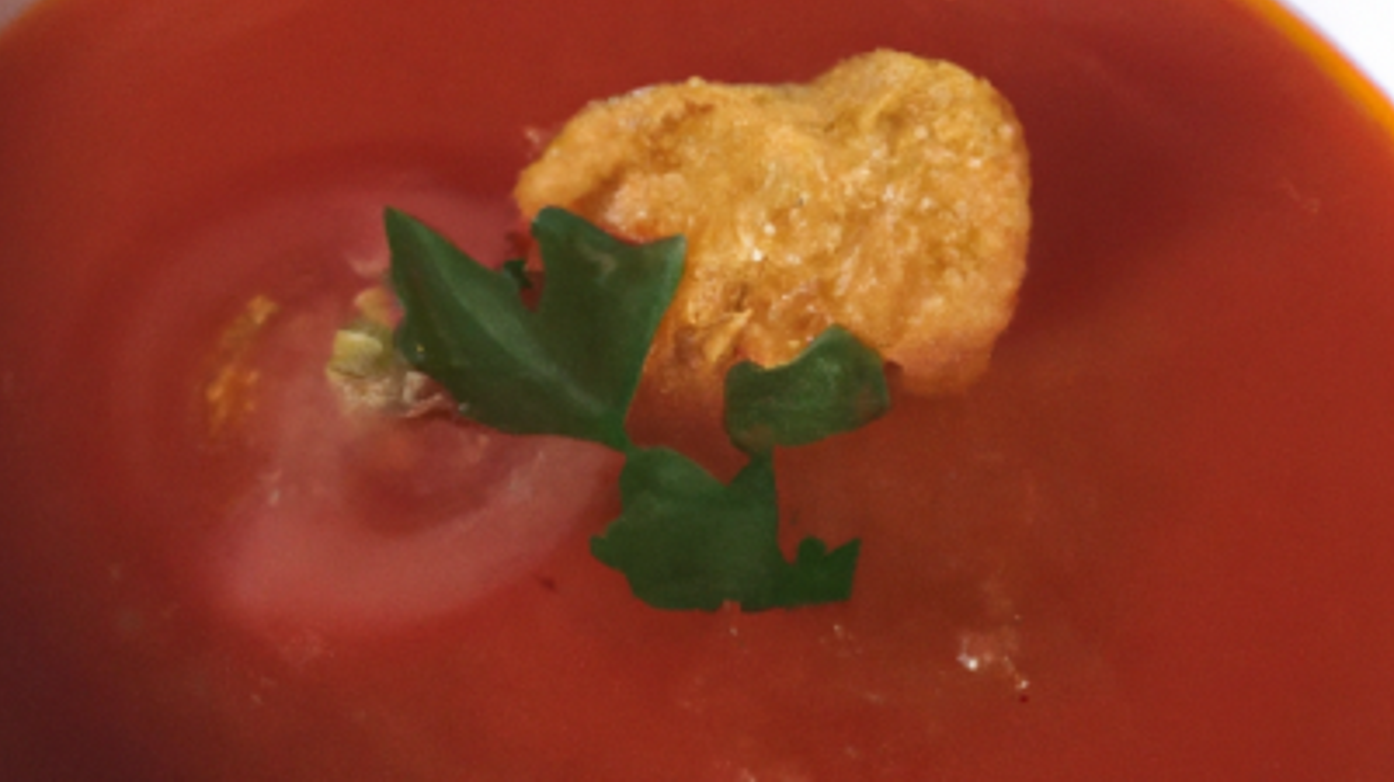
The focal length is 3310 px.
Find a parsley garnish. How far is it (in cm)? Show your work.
Location: (599, 384)
Opposite edges: (384, 217), (853, 568)
Size in pixels = √((853 - 384)² + (568 - 217)²) = 586 px
Actual size ≈ 3.5 cm
Distance from the camera = focal length · actual size / size in pixels = 3310 · 3.5 / 586 = 19.8 cm
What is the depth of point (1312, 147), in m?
0.222
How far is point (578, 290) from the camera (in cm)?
19.9
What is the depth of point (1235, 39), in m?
0.229
